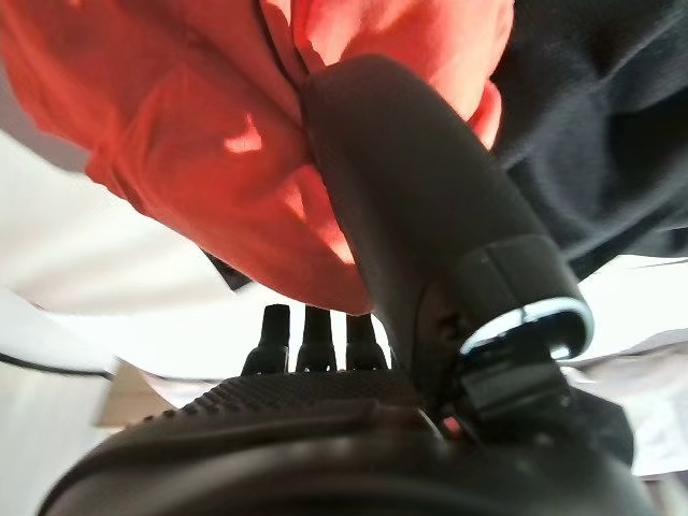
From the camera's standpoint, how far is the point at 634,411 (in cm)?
50.3

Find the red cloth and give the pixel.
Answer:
[205,161]
